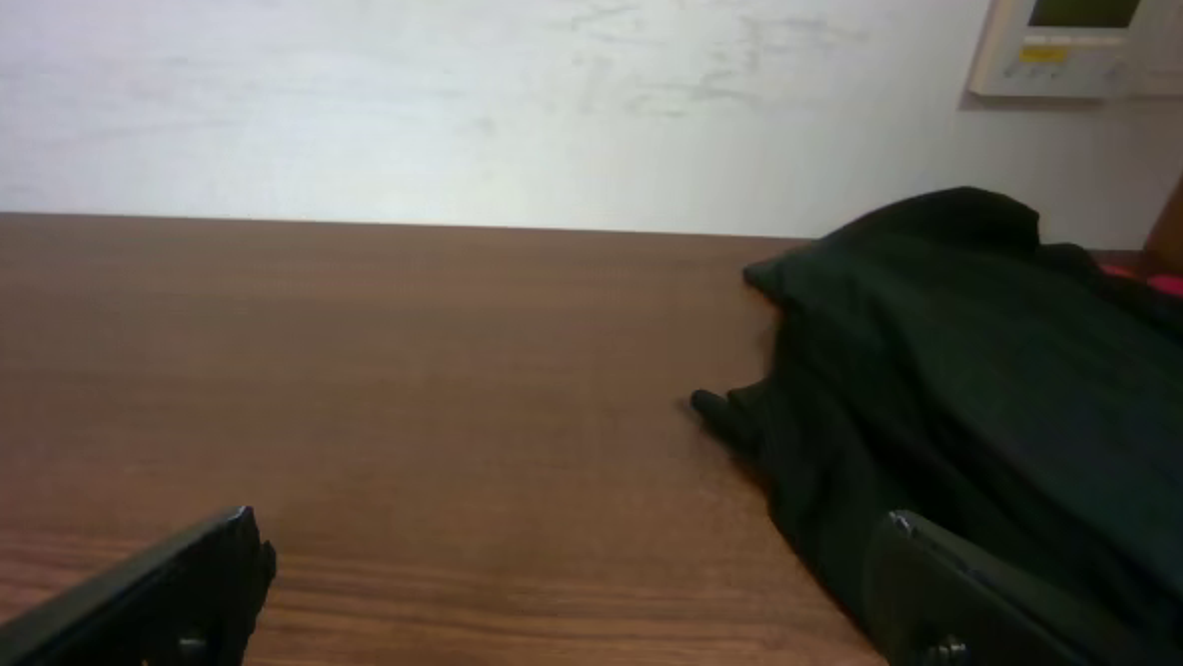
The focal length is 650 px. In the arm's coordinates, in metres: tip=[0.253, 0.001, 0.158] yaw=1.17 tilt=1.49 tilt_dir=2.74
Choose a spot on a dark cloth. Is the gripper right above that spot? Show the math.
Dark cloth: pixel (982, 397)
Where the gripper would land: below the image
Error right in the image: about 0.240 m
Error up in the image: about 0.234 m
Image right, in the arm's axes = (cos(yaw), sin(yaw)) = (cos(1.17), sin(1.17)) = (0.390, 0.921)
Image up, in the arm's axes = (-sin(yaw), cos(yaw)) = (-0.921, 0.390)
Move = error right * image right + error up * image up = 0.240 * (0.390, 0.921) + 0.234 * (-0.921, 0.390) = (-0.122, 0.312) m
New position = tip + move = (0.253, 0.001) + (-0.122, 0.312) = (0.131, 0.313) m
Length of the move = sqrt((-0.122)^2 + 0.312^2) = 0.335 m
Lined up (within 0.02 m)? 0.335 >= 0.02, so no
